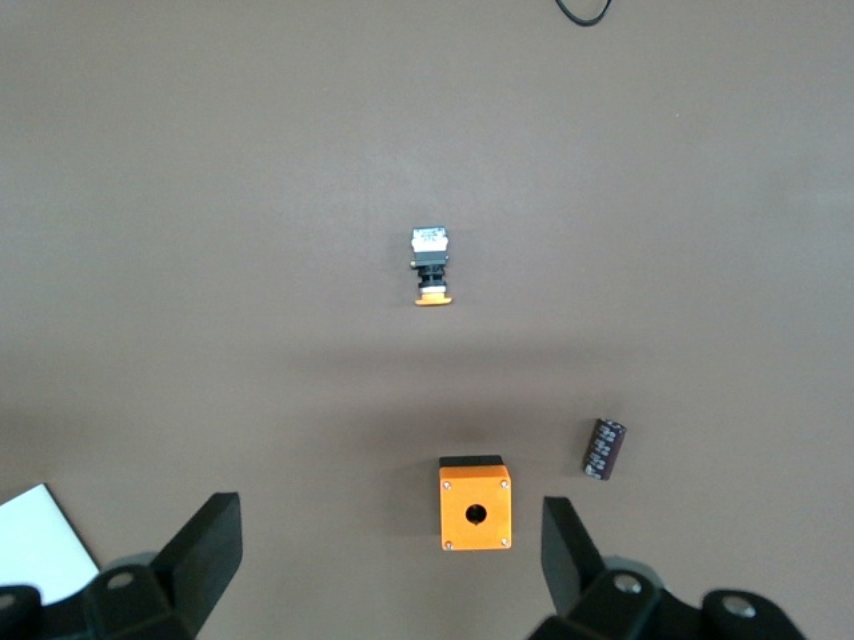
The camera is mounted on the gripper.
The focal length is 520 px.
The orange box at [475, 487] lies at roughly 0.53 m from the camera.
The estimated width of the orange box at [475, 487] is 0.07 m.
